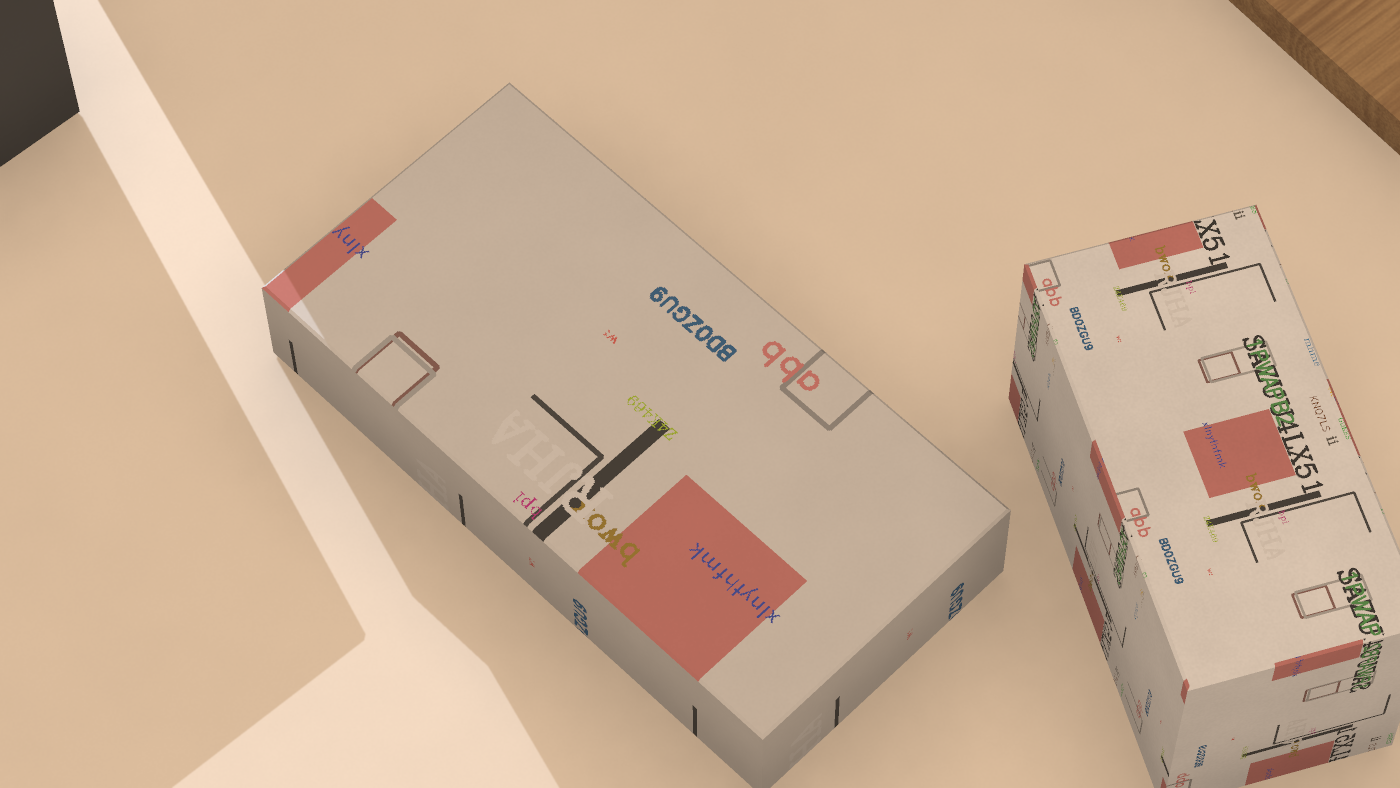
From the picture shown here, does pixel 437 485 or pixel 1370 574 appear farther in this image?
pixel 437 485

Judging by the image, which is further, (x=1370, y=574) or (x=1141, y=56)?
(x=1141, y=56)

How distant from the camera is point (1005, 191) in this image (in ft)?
3.972

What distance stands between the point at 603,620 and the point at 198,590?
0.111 m

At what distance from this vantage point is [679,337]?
1.147 meters

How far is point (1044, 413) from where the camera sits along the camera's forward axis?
3.734 feet

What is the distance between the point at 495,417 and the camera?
113.6cm

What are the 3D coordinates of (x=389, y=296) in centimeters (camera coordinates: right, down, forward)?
(-8.2, -2.6, 115.3)

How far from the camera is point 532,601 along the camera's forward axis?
115.0cm

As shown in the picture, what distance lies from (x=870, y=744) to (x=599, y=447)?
0.104 m

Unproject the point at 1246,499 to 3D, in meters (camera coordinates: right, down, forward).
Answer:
(0.135, 0.026, 1.082)

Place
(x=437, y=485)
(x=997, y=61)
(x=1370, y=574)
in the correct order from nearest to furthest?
1. (x=1370, y=574)
2. (x=437, y=485)
3. (x=997, y=61)

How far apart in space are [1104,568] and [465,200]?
0.199m

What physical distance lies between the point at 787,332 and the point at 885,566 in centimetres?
7.3

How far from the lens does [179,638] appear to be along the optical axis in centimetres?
114.6

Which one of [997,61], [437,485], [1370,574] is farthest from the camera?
[997,61]

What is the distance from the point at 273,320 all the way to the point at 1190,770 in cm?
27.1

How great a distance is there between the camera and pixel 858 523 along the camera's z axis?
3.675 ft

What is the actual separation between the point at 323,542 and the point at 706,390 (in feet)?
0.364

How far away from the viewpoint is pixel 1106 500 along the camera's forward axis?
1.092 metres

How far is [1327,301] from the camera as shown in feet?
3.915

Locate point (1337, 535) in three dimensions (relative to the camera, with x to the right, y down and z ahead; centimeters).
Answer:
(15.7, 3.5, 107.7)

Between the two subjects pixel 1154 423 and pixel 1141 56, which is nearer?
pixel 1154 423
